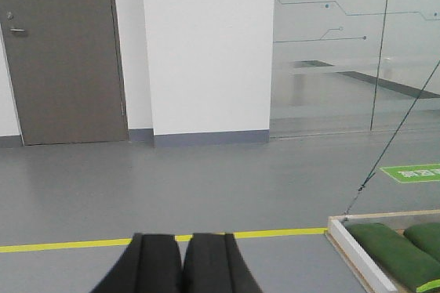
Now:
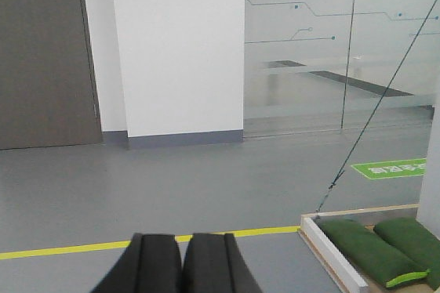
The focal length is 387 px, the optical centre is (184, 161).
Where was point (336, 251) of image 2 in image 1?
[364, 254]
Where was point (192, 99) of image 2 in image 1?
[218, 98]
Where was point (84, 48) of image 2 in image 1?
[112, 47]
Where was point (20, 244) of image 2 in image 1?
[48, 236]
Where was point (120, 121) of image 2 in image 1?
[146, 119]
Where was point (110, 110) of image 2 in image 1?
[136, 108]
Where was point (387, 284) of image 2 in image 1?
[417, 290]
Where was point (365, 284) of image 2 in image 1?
[394, 289]
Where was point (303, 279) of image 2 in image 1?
[329, 281]
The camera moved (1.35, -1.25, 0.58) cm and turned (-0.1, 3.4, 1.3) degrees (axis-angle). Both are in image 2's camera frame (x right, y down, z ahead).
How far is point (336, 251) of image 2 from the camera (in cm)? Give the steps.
In image 1: (364, 254)
Lens distortion: small
Corrected for the turn = (364, 254) rotated by (0.1, -3.4, -1.3) degrees = (339, 247)
Disparity in y = 247 − 251 = -4 px, too small to triangulate
Depth ≈ 153.1 cm
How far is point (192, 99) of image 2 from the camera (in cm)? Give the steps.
In image 1: (218, 98)
Lens distortion: small
Corrected for the turn = (218, 98) rotated by (0.1, -3.4, -1.3) degrees = (194, 97)
Disparity in x = 194 − 192 = 2 px, too small to triangulate
Depth ≈ 308.0 cm
